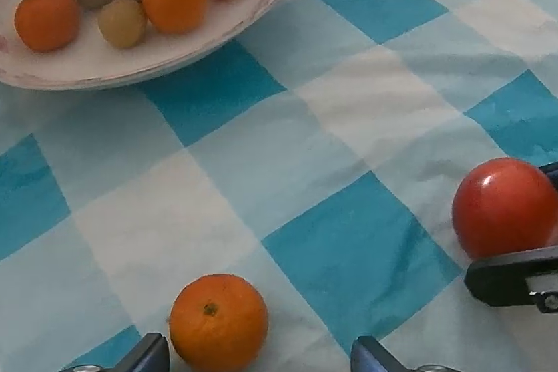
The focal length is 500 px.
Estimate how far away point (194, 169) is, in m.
0.20
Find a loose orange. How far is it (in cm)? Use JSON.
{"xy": [219, 323], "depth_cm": 14.2}
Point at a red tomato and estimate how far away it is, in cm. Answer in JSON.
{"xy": [508, 206], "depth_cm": 14.6}
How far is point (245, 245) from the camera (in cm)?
17.9
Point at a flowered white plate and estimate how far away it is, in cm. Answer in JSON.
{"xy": [265, 1], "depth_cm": 20.4}
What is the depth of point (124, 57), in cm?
22.3
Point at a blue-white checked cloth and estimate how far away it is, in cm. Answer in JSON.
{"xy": [332, 101], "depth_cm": 20.9}
